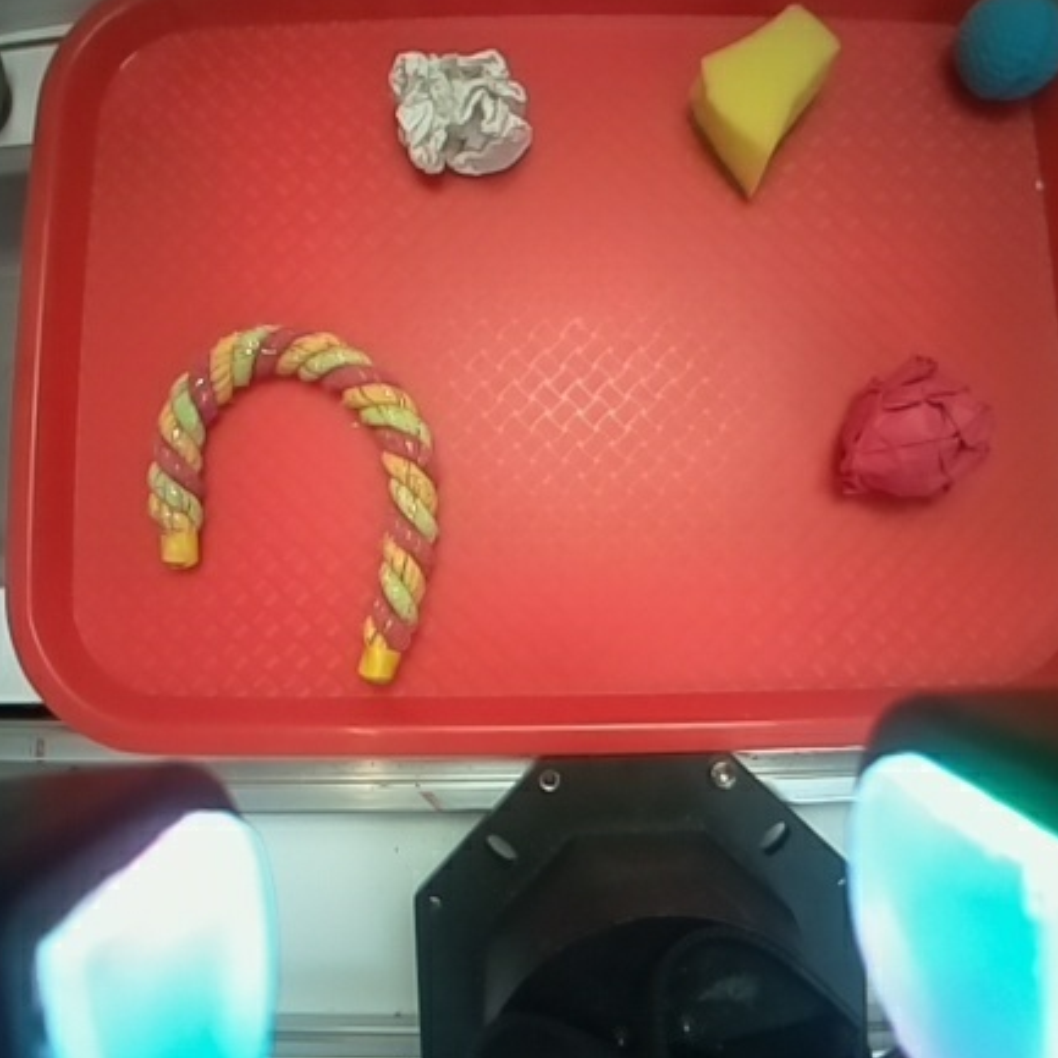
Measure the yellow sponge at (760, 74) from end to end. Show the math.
Real span ≈ 6.1 cm
Endpoints: (714, 147), (803, 7)
Span in pixels = √((803 − 714)² + (147 − 7)²) = 166 px
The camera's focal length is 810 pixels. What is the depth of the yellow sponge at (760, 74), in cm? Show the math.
Distance = focal length × real span ÷ span in pixels = 810 × 6.1 ÷ 166 = 29.8 cm
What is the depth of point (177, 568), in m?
0.288
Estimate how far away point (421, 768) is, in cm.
28.7
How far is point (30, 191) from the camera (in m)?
0.293
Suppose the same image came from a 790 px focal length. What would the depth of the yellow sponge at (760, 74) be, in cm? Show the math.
Distance = focal length × real span ÷ span in pixels = 790 × 6.1 ÷ 166 = 29.0 cm
